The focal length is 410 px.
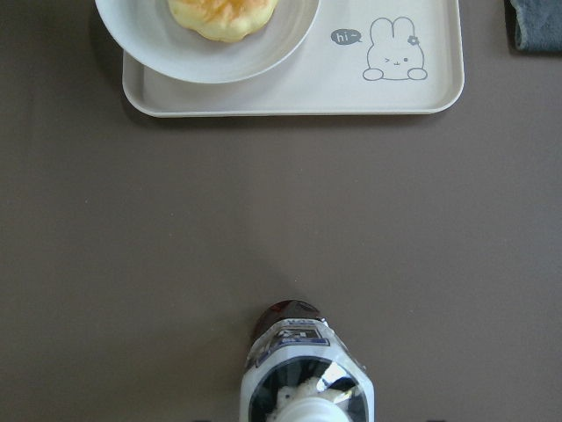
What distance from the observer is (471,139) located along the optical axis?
14.74 inches

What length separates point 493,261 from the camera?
36.1 centimetres

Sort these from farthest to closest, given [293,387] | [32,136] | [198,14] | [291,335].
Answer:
[32,136]
[198,14]
[291,335]
[293,387]

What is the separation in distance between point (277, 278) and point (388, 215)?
11.4 centimetres

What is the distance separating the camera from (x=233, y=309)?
353 mm

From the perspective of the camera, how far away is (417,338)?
1.155 feet

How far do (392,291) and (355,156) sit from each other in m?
0.125

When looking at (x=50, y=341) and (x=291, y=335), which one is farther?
(x=50, y=341)

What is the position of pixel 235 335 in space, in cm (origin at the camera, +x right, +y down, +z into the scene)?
(-4.0, 10.8, 35.0)

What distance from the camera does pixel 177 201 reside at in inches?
14.33

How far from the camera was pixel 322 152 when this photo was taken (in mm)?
371

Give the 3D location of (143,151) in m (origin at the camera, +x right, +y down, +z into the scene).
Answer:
(-0.126, -0.053, 0.369)

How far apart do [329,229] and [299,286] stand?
0.057 meters

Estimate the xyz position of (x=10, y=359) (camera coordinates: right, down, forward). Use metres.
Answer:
(-0.232, 0.128, 0.346)

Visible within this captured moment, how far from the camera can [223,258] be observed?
0.358 meters

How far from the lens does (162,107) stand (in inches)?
14.64

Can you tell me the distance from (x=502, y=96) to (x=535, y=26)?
7.0 centimetres

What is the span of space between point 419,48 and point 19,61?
1.232ft

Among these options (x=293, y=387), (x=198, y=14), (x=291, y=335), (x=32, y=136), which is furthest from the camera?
(x=32, y=136)

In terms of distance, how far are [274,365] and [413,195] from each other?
0.238 meters

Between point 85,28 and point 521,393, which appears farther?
point 85,28

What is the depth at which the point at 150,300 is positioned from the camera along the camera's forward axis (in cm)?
35.3

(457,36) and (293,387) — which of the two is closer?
(293,387)
